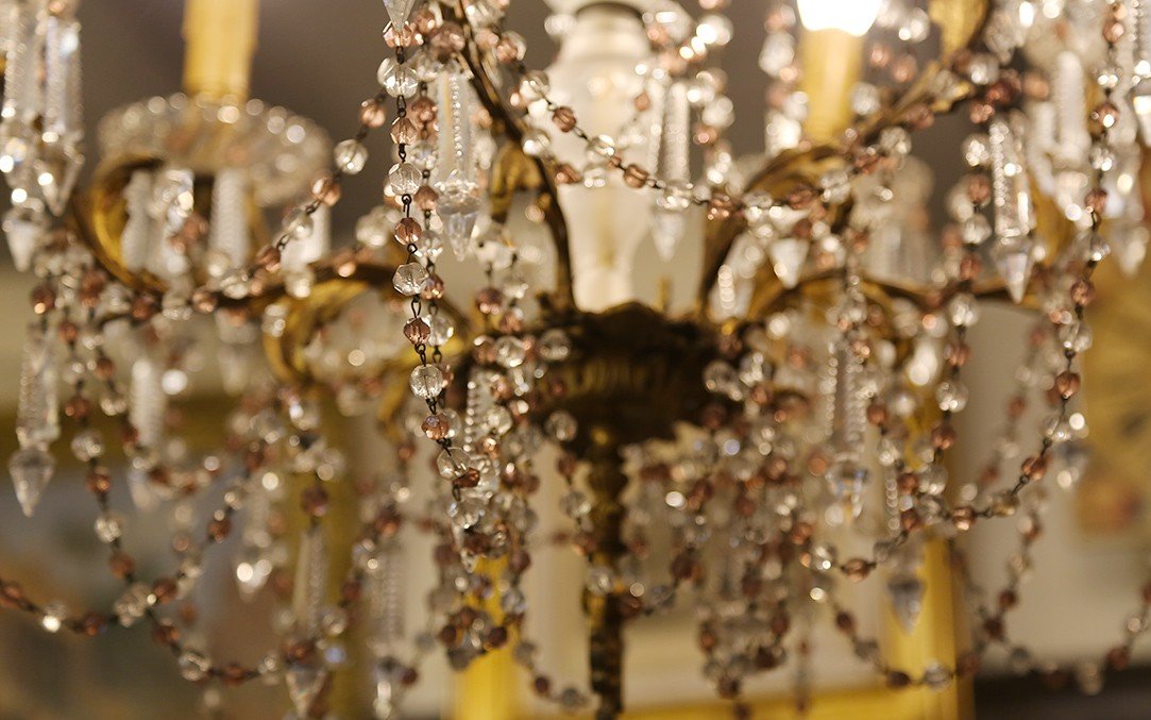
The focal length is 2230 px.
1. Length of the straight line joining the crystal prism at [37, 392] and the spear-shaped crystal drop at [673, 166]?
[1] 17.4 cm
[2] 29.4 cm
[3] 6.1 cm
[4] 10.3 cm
2
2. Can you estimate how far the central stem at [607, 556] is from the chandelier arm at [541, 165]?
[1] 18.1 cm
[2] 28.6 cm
1
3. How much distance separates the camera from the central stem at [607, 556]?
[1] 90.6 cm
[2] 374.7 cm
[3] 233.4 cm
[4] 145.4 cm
1
